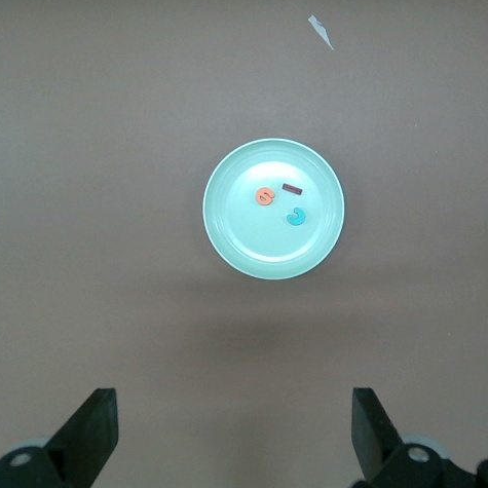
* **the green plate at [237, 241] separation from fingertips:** 42.4 cm
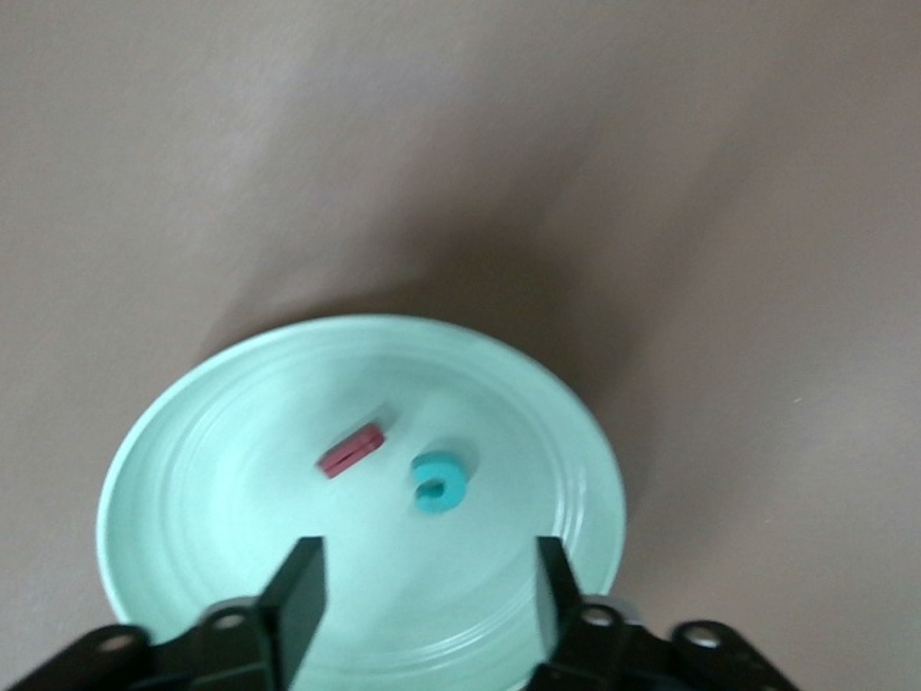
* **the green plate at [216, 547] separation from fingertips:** 11.0 cm
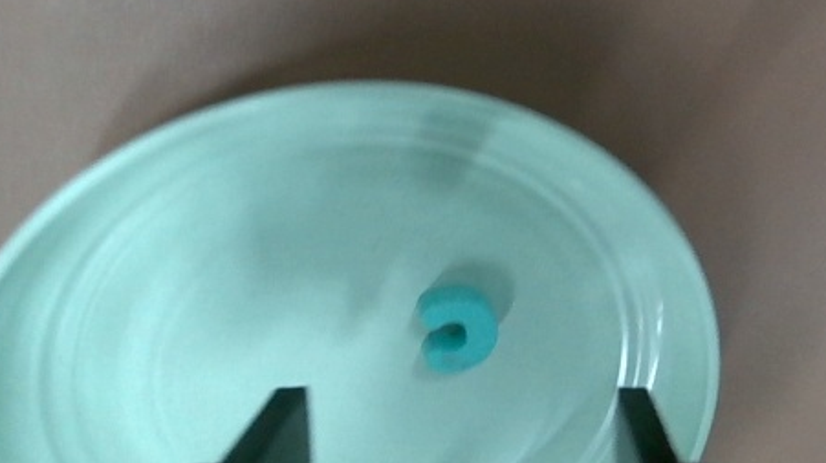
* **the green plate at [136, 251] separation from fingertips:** 8.9 cm
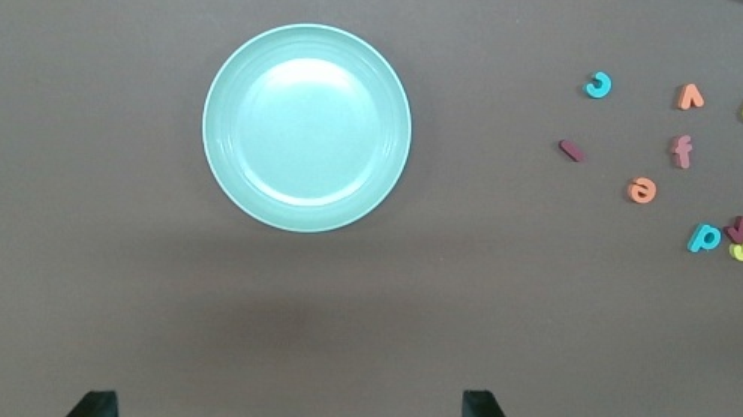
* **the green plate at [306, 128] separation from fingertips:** 42.2 cm
